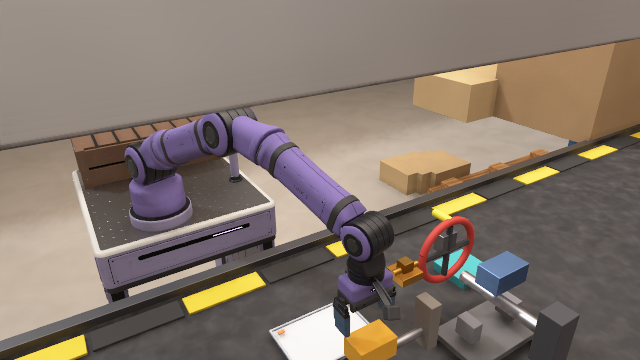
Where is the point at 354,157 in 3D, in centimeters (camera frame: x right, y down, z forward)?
(33.2, -21.7, 429.8)

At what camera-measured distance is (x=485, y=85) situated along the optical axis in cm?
252.2

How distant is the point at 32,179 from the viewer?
3947 millimetres

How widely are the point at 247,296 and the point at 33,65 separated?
1224 millimetres

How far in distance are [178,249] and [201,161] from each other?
0.532m

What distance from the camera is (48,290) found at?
2.586 m

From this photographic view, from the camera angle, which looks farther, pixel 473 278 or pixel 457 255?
pixel 457 255

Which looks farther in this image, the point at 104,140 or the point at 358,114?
the point at 358,114

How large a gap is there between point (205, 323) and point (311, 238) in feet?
1.455

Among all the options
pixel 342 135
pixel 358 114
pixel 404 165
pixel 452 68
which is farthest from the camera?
pixel 358 114

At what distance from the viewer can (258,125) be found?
0.927 meters

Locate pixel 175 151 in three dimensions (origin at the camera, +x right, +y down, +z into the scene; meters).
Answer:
(-0.372, -0.073, 1.149)

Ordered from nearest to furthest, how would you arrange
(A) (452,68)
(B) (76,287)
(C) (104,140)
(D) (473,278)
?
1. (A) (452,68)
2. (D) (473,278)
3. (C) (104,140)
4. (B) (76,287)

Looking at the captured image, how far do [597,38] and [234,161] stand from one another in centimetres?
153.0

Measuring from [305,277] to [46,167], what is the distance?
3.835 metres

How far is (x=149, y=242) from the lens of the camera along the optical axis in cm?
132.9

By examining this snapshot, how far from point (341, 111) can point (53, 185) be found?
326.3 centimetres

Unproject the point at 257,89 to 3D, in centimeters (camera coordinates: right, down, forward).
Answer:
(-1.4, -2.1, 10.3)

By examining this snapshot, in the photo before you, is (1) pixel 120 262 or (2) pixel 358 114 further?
(2) pixel 358 114

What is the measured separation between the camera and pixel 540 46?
153 millimetres

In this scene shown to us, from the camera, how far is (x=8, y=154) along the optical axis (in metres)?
4.485

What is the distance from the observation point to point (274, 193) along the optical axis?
3.644m

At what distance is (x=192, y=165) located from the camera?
1814mm
